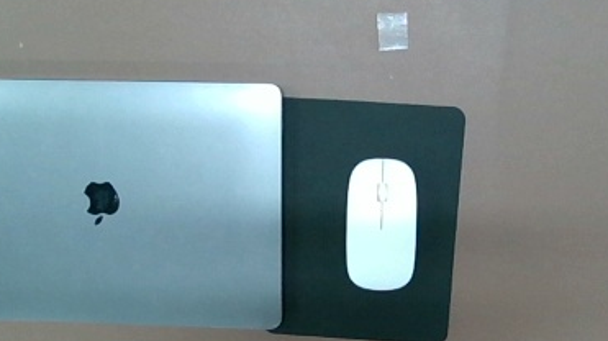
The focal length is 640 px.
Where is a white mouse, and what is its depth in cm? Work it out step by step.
Pixel: (381, 194)
Endpoints: (381, 159), (381, 290)
Size in the image = 290 - 159 = 131 px
Real size ~ 11.3 cm
Depth = focal length * real size / size in the image = 640 * 11.3 / 131 = 55.2 cm
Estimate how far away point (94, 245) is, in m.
0.546
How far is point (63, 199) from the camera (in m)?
0.540
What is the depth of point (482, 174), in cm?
53.4
